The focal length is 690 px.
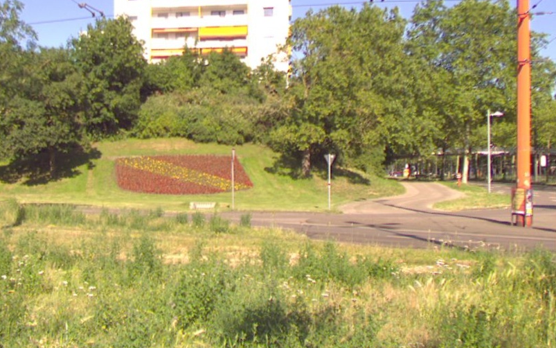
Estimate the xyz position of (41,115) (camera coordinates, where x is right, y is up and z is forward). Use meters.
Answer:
(-14.84, 3.57, 41.79)

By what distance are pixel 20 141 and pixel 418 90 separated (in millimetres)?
45370

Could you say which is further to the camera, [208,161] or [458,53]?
[458,53]

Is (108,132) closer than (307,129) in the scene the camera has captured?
No

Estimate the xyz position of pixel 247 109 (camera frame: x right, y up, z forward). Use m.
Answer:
(-2.48, 4.99, 55.26)

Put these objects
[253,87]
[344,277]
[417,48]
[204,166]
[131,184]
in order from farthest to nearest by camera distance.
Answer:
[417,48] → [253,87] → [204,166] → [131,184] → [344,277]

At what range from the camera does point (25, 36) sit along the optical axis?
76.8ft

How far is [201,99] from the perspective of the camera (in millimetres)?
56312

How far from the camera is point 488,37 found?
7676cm

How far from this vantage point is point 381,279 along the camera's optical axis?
9.67 metres

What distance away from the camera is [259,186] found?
1811 inches

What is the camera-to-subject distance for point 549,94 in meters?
76.6

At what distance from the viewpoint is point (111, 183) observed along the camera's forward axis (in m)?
45.1

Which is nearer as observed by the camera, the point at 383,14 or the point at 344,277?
the point at 344,277

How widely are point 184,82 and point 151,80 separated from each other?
156 inches

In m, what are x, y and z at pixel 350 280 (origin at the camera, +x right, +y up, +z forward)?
(0.87, -1.30, 9.06)

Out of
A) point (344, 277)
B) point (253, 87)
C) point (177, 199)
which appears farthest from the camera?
point (253, 87)

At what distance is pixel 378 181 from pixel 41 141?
28184mm

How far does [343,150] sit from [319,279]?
4216cm

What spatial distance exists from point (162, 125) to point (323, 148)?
12.4 metres

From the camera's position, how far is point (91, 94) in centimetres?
5098

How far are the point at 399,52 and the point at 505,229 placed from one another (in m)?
53.9

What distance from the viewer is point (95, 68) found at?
167 feet
